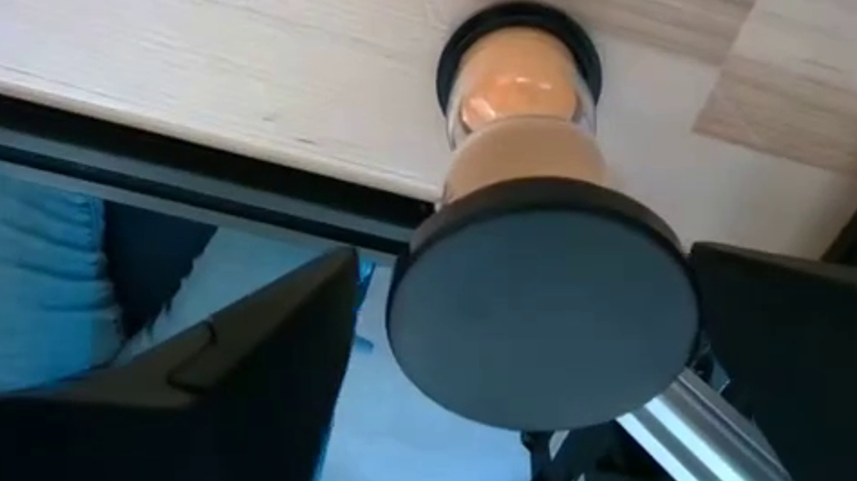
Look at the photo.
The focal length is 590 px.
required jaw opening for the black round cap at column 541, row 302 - 0.043 m.
